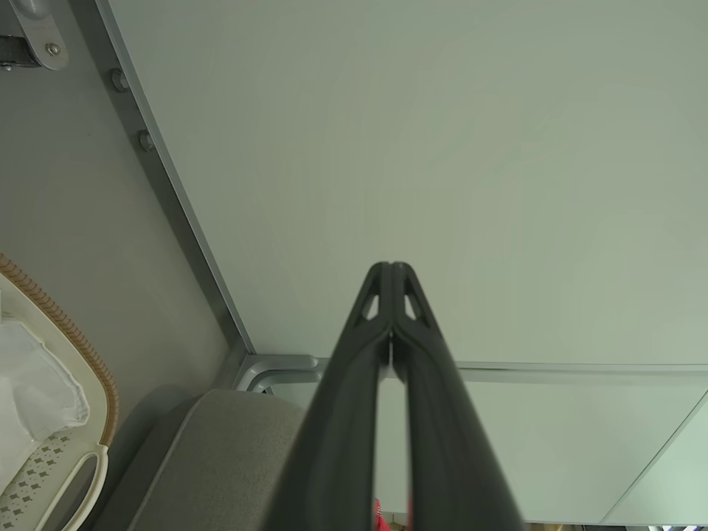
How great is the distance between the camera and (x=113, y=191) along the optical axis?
2.005 ft

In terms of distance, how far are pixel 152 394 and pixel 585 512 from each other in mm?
1368

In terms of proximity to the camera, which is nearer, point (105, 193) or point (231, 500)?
point (231, 500)

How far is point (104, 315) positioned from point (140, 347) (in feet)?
0.335

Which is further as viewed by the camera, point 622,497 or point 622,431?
point 622,497

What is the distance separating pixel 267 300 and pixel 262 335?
11.8 cm

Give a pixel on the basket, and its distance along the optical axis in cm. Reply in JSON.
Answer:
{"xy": [67, 332], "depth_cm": 38.3}

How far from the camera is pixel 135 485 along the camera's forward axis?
1.855ft

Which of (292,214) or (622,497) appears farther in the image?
(622,497)

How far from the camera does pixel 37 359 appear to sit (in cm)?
39.1

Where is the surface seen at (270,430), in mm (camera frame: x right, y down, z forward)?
(-137, 274, 614)

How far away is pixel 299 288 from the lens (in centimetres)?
76.7

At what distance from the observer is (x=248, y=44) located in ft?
1.628

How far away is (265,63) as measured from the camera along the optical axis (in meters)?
0.509

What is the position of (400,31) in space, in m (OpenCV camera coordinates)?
(0.062, -0.307, 0.453)

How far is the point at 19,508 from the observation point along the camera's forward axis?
37.3 cm

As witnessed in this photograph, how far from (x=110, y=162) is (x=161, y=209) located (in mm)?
133

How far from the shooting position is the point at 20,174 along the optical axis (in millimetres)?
466
